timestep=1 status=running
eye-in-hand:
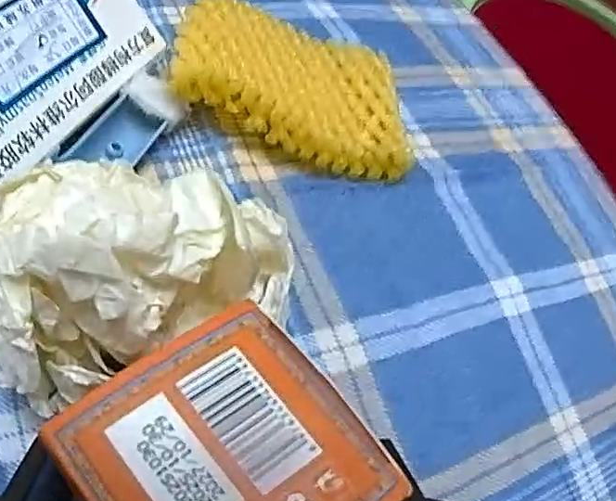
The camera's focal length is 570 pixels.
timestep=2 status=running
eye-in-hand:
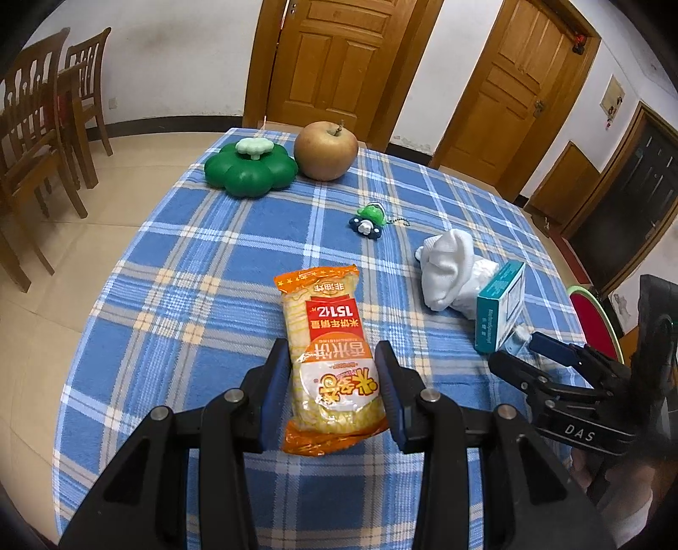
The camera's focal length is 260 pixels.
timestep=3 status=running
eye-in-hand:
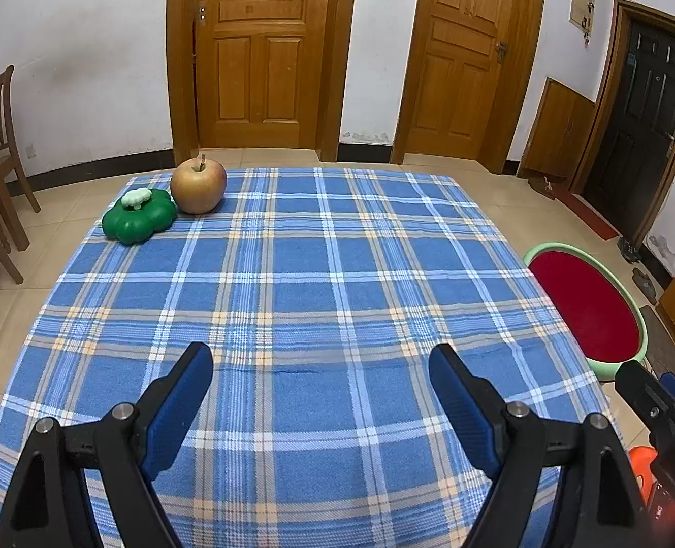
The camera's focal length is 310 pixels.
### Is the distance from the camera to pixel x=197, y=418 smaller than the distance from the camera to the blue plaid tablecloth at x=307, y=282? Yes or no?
yes

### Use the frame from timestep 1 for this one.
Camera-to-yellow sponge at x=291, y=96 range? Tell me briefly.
Close to 176 mm.

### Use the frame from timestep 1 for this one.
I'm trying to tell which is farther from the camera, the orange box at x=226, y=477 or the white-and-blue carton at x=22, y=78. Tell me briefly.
The white-and-blue carton, it's more distant.

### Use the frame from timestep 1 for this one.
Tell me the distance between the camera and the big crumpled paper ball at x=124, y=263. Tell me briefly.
About 96 mm.

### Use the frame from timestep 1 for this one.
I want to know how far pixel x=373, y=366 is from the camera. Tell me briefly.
Estimated at 154 mm.

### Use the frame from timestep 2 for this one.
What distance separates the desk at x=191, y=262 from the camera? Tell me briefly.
Close to 172 mm.

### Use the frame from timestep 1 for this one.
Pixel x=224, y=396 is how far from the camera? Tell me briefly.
Roughly 93 mm.

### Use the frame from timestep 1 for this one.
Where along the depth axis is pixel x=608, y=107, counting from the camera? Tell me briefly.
It's roughly 435 mm from the lens.

